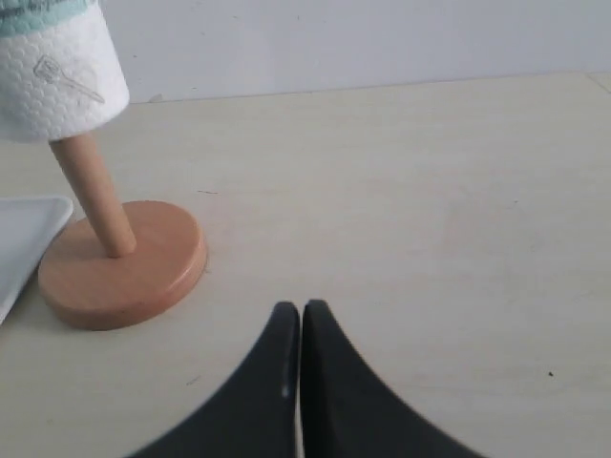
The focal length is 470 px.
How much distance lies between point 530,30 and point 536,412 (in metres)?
0.503

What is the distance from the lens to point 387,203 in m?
0.434

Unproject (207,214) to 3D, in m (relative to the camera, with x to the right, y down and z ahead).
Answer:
(-0.091, 0.004, 0.444)

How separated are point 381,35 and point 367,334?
0.428 metres

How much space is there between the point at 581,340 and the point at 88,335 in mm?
331

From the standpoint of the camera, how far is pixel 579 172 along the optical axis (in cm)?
44.9

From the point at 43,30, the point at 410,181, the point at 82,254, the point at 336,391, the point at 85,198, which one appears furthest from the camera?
the point at 410,181

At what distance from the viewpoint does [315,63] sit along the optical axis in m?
0.633

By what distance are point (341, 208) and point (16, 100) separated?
271 millimetres

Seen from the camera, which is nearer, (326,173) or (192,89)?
(326,173)

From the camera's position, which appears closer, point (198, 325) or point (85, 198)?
point (85, 198)

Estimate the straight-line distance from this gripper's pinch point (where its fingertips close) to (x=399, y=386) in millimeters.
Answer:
190

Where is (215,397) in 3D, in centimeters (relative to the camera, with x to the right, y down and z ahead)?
(-1.4, 3.0, 7.5)

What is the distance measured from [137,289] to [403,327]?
18.9 cm

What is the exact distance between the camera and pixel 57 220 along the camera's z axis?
45.1cm

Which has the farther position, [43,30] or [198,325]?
[198,325]

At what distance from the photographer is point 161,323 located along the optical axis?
339 millimetres

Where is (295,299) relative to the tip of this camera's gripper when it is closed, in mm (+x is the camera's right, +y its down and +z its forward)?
(-6, 35, 228)

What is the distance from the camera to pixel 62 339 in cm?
33.7

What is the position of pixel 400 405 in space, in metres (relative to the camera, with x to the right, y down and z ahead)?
(0.015, 0.030, 0.074)

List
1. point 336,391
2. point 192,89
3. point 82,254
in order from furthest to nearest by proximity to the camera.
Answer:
point 192,89
point 82,254
point 336,391

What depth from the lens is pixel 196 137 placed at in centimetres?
57.6

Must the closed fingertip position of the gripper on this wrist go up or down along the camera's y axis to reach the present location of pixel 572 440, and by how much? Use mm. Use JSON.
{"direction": "down", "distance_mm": 91}

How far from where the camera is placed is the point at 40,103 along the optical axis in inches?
9.27

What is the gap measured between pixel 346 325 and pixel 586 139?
349 mm

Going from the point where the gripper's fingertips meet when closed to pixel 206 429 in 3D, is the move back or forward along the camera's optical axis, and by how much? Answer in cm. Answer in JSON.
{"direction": "back", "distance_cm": 5.5}

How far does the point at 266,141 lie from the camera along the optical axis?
551 mm
